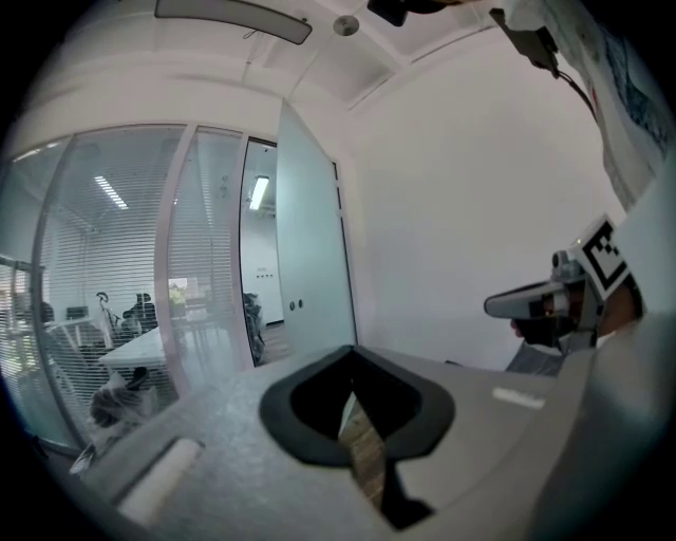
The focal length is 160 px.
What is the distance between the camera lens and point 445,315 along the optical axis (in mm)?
958

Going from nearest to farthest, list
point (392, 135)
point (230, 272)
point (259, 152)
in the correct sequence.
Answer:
1. point (230, 272)
2. point (259, 152)
3. point (392, 135)

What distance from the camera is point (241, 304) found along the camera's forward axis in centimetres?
81.2

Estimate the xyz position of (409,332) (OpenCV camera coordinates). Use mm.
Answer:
(530, 514, 1173)

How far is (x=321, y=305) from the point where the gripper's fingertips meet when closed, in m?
0.813

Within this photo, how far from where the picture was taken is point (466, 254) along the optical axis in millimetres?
853

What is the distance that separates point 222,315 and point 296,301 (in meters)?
0.496

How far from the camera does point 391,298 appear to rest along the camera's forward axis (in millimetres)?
1314

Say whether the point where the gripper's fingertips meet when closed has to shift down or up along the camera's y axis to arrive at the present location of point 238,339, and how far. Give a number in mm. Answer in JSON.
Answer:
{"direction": "down", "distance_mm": 354}

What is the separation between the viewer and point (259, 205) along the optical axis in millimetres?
960

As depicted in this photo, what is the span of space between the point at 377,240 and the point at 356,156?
1.017 metres

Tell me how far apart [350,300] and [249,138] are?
154.3 cm

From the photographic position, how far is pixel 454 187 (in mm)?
869

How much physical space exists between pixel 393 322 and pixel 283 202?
1.216 meters

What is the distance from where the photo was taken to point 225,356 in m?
0.705

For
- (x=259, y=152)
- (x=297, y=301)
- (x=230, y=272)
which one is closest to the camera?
(x=297, y=301)

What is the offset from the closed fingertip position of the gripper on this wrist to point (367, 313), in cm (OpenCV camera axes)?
(20.9, 35.6, 129.5)

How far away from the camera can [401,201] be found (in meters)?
1.199

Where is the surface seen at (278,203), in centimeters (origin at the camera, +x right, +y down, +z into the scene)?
(-26.5, -26.6, 59.8)

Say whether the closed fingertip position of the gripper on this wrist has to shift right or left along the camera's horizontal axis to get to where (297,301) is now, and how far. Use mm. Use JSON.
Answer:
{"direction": "left", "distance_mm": 203}

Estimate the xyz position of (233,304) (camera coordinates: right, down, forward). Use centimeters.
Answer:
(-61.8, 20.7, 78.8)

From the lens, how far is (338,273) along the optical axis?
1295mm

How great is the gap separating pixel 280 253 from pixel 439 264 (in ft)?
3.252

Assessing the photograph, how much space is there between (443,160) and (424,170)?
6.41 inches

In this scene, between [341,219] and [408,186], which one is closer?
[408,186]

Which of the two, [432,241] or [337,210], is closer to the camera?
[432,241]

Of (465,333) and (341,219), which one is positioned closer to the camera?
(465,333)
